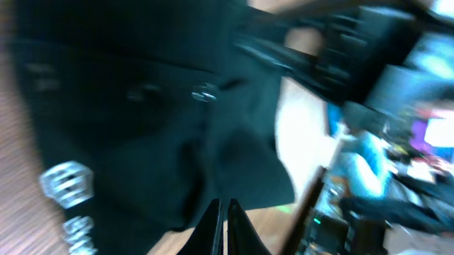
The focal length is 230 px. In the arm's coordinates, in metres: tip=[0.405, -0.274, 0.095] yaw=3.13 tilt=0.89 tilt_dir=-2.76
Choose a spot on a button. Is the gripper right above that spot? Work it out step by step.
Button: pixel (62, 186)
Where the gripper would land: (118, 160)
Error right in the picture ≈ -0.034 m
Error up in the picture ≈ -0.008 m
Picture right, in the arm's axes = (cos(yaw), sin(yaw)) = (cos(3.13), sin(3.13)) = (-1.000, 0.012)
Picture up, in the arm's axes = (-sin(yaw), cos(yaw)) = (-0.012, -1.000)
Move = error right · picture right + error up · picture up = -0.034 · (-1.000, 0.012) + (-0.008) · (-0.012, -1.000) = (0.034, 0.008) m
Goal = tip + move = (0.405, -0.274) + (0.034, 0.008) = (0.439, -0.266) m
Length of the move = √(0.034² + 0.008²) = 0.035 m
Lined up (within 0.02 m)? 0.035 ≥ 0.02, so no
